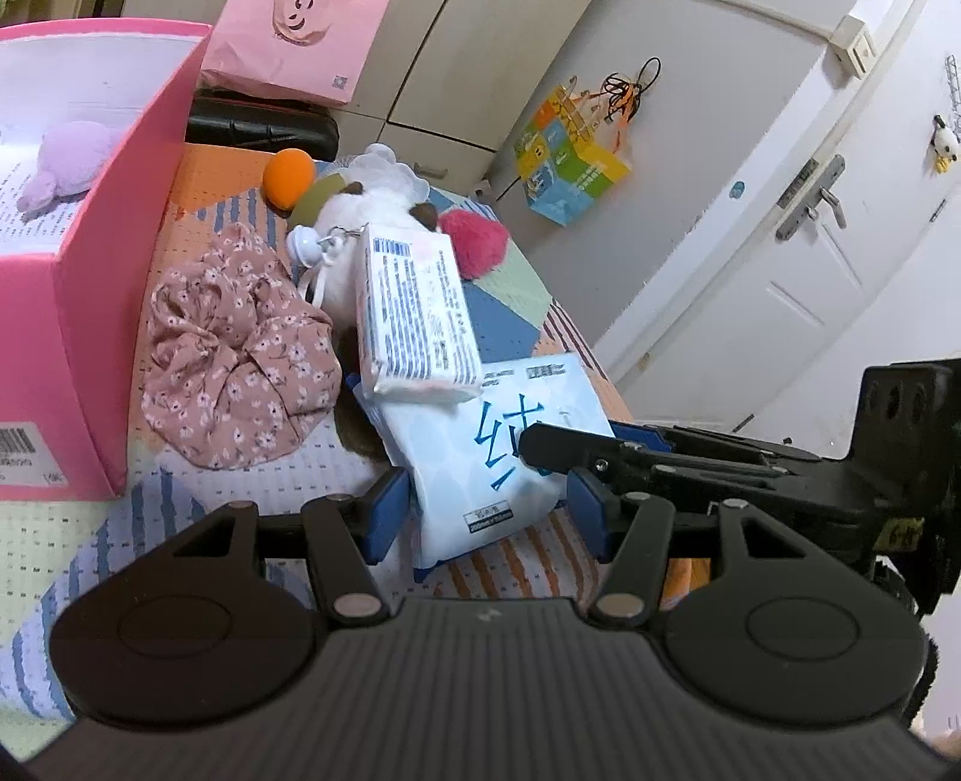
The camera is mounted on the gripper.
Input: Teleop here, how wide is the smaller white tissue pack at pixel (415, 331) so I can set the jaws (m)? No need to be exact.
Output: The breadth of the smaller white tissue pack at pixel (415, 331) is about 0.04 m.
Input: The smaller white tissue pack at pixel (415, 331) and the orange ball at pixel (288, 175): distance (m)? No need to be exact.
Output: The vector from the smaller white tissue pack at pixel (415, 331) to the orange ball at pixel (288, 175) has a length of 0.19 m.
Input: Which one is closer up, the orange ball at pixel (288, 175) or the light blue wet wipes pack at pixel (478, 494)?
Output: Weighing the orange ball at pixel (288, 175) against the light blue wet wipes pack at pixel (478, 494) for camera distance, the nearer is the light blue wet wipes pack.
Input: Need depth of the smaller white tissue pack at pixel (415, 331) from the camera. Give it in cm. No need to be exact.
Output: From the viewpoint of this photo, the smaller white tissue pack at pixel (415, 331) is 16 cm away.
